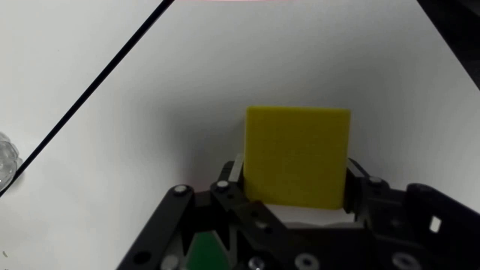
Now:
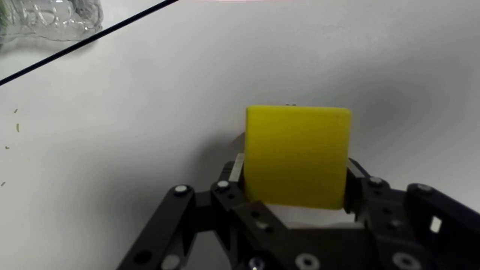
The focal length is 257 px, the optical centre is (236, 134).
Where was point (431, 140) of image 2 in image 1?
hidden
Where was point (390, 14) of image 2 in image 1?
[285, 68]
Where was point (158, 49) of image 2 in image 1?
[76, 166]
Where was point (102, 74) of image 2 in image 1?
[42, 199]
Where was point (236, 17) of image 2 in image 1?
[130, 118]
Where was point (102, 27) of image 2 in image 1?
[21, 159]
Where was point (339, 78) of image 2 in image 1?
hidden
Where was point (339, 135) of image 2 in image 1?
moved
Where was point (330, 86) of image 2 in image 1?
hidden
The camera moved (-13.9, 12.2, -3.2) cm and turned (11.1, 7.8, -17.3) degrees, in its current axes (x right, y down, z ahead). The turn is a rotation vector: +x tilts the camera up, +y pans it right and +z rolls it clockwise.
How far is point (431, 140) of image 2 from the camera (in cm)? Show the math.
In image 1: hidden, so can't triangulate
Depth ~ 27.0 cm
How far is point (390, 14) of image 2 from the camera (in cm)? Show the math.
In image 1: (285, 68)
Lens distortion: small
Without the rotation = (285, 68) rotated by (-11.1, -7.8, 17.3) degrees = (258, 131)
Disparity in x = 258 - 390 = -132 px
Pixels from centre = 258 - 236 = 22 px
Depth = (focal length * move right - pixels from centre * move ahead) / disparity = (257 * (-13.9) - 22 * (-3.2)) / (-132) = (-3572.3 - (-70.4)) / (-132) = -3501.9 / (-132) = 26.5 cm
